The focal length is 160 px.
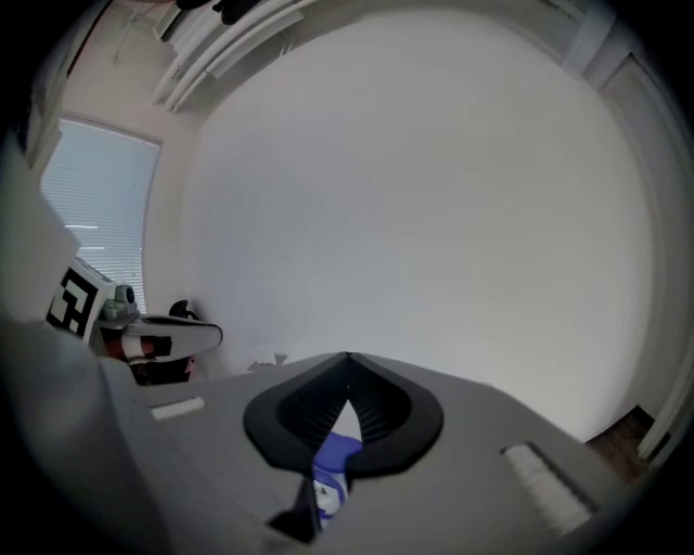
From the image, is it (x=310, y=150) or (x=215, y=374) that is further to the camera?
(x=215, y=374)

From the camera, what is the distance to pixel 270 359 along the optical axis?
52.8 cm

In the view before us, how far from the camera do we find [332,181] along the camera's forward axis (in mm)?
451

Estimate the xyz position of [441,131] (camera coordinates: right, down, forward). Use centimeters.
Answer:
(25.4, -39.9, 33.7)

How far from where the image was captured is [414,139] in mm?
364

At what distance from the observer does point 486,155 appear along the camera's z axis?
0.305 metres

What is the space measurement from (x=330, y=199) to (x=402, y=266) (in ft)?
0.923

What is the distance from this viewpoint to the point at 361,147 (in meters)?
0.415

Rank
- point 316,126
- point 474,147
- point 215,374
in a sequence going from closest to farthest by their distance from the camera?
point 474,147
point 316,126
point 215,374

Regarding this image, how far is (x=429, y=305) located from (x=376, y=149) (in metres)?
0.455

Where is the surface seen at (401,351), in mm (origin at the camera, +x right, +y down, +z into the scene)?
(141, 216, 421)

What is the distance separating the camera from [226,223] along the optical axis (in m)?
0.625

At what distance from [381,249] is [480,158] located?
376 mm

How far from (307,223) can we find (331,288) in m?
0.214

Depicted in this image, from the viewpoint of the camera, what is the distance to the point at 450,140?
33.3cm

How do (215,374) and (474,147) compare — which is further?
(215,374)

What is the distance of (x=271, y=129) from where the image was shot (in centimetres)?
52.7

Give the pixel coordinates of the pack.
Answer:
(328, 478)
